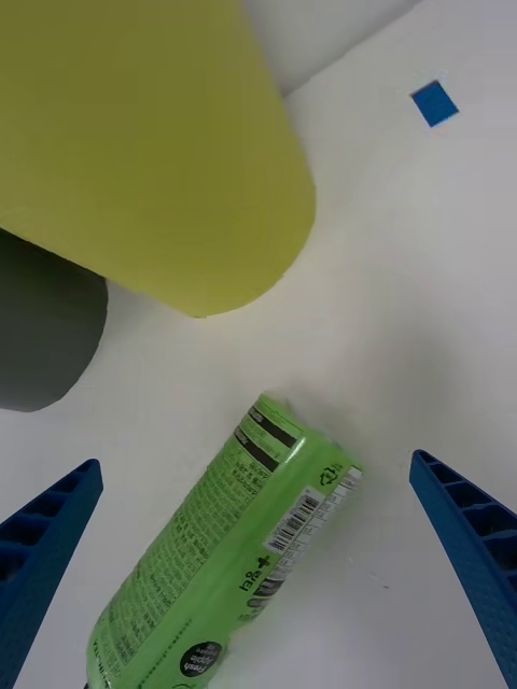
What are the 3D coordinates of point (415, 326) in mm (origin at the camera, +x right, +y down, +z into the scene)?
(90, -12, 236)

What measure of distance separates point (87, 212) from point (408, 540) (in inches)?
8.54

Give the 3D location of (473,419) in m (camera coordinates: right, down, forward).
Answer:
(0.107, 0.035, 0.206)

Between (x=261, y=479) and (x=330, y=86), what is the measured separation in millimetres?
311

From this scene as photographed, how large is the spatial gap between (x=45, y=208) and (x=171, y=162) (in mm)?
60

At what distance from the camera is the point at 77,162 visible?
6.67 inches

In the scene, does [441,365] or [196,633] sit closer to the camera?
[196,633]

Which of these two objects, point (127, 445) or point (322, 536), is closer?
point (322, 536)

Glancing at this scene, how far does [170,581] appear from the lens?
0.19 metres

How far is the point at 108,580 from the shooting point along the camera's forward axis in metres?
0.28

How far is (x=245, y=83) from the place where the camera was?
0.20m

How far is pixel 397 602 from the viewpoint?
19.6 cm

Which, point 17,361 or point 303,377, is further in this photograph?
point 17,361

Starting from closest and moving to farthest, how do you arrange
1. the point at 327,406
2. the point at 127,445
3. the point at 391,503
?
the point at 391,503
the point at 327,406
the point at 127,445

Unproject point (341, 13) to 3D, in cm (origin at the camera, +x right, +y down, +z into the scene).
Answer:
(6.7, -25.4, 31.7)

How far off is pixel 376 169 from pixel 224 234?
0.12 m

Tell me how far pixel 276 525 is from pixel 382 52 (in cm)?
34.5

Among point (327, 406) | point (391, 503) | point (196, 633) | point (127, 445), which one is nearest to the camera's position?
point (196, 633)

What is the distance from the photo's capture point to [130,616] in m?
0.19

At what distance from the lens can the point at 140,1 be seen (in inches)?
5.68

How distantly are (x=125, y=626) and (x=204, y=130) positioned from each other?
0.753 ft

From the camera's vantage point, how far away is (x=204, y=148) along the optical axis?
19.7 cm

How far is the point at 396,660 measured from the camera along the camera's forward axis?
0.19 metres
